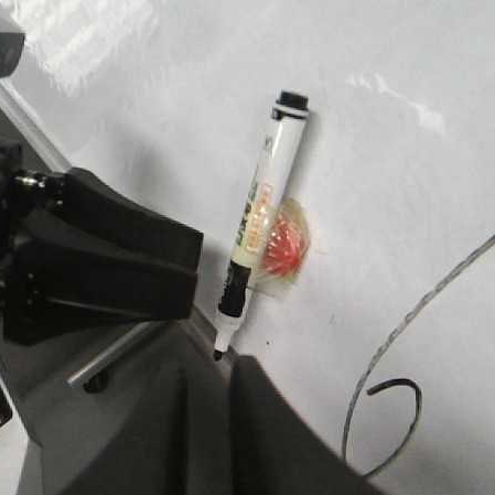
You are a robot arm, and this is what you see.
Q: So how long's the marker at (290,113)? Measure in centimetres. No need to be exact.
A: 14 centimetres
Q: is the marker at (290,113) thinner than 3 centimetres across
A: yes
